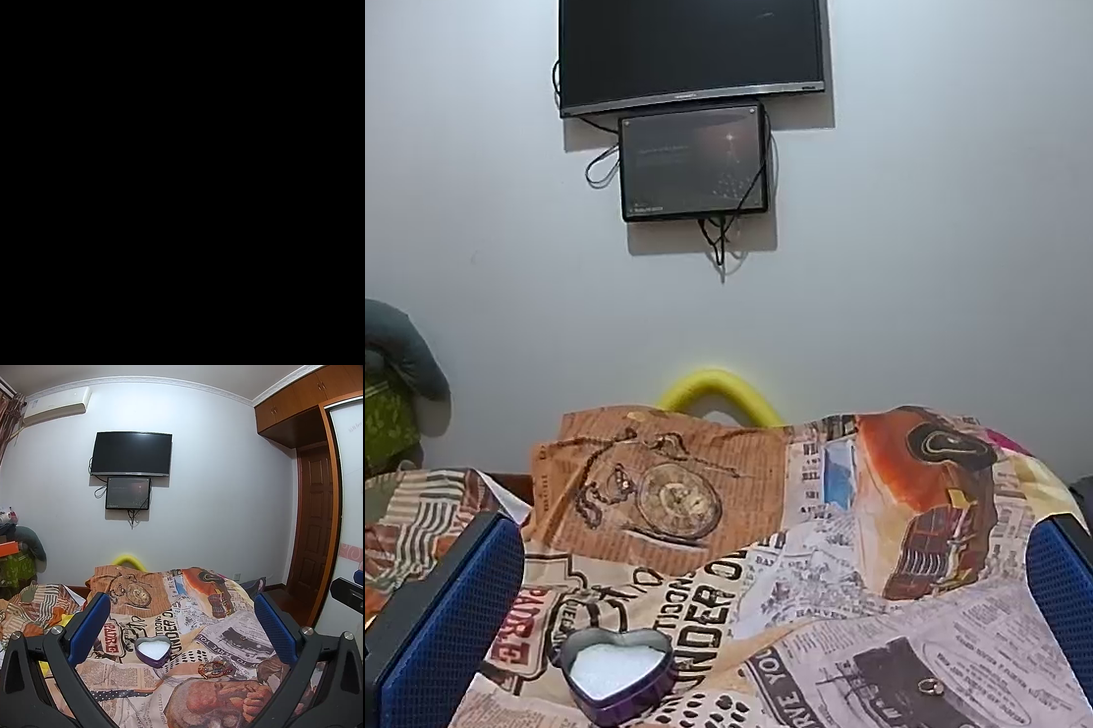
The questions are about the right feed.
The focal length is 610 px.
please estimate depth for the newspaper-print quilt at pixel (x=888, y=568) approximately 64.6 cm
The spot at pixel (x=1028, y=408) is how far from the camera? approximately 162.8 cm
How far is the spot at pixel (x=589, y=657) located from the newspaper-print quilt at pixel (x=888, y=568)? approximately 34.4 cm
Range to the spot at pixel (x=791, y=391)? approximately 172.1 cm
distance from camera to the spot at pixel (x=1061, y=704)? approximately 35.3 cm
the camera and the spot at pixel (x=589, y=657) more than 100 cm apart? no
